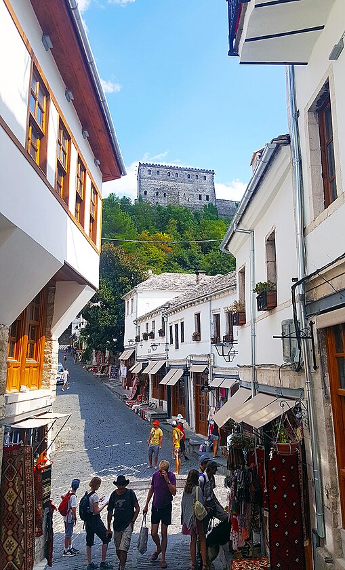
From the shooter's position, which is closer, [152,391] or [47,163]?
[47,163]

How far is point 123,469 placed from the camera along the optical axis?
13.3 meters

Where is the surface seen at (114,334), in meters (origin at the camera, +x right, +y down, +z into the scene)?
(-5.22, 4.51, 39.12)

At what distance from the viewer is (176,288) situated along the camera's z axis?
32.9 meters

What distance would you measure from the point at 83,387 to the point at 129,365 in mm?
3974

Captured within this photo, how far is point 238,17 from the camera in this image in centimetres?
559

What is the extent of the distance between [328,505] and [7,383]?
5.93 metres

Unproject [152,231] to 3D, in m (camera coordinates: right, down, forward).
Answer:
(-3.49, -9.56, 76.62)

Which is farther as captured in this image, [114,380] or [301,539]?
[114,380]

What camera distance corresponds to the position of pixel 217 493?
11156mm

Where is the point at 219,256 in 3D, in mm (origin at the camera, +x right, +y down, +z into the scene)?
(6524, -3961, 59375)

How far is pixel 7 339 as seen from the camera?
697cm

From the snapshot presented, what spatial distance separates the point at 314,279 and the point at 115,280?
35.8m

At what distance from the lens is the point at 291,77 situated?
636cm

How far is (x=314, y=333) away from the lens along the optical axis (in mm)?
5379

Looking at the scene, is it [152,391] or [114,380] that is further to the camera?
[114,380]

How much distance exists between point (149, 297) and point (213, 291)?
51.7ft

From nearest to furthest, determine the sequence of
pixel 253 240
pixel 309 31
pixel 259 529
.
pixel 309 31
pixel 259 529
pixel 253 240

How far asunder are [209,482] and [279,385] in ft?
6.39

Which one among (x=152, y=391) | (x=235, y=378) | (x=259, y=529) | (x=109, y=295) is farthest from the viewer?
(x=109, y=295)

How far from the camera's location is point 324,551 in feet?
16.2

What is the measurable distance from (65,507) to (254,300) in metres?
5.44

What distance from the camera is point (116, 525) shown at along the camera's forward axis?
21.8 feet
